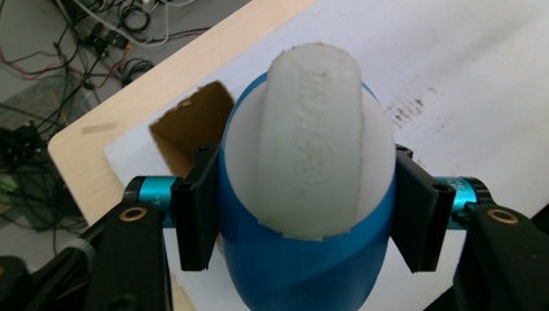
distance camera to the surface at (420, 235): 0.08 m
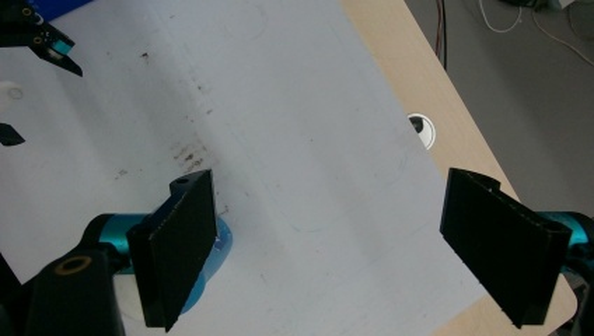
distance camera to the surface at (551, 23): 1.18 m
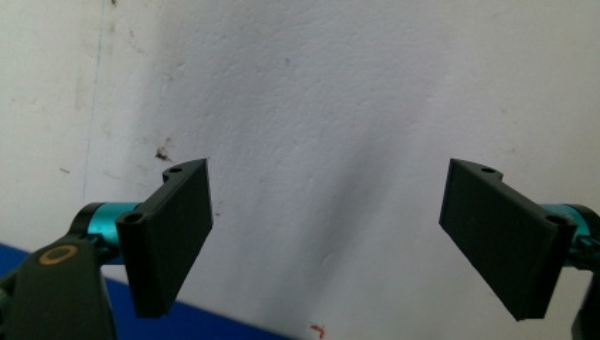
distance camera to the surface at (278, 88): 0.15 m
